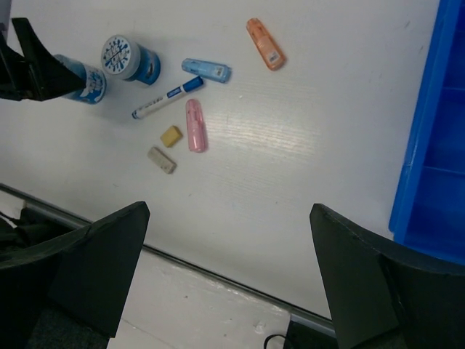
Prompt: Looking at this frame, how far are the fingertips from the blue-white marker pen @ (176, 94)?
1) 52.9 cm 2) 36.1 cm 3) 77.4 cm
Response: 2

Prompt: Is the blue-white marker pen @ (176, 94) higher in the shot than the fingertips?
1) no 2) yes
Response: 2

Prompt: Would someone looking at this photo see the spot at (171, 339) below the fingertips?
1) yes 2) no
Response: 1

